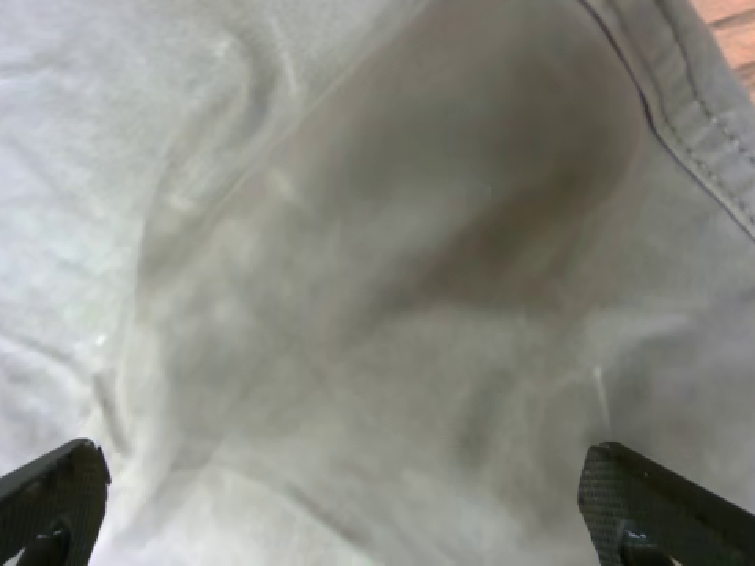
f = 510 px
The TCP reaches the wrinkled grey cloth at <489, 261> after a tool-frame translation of 1.4 inches to the right, 0.9 inches up and 1.8 inches forward.
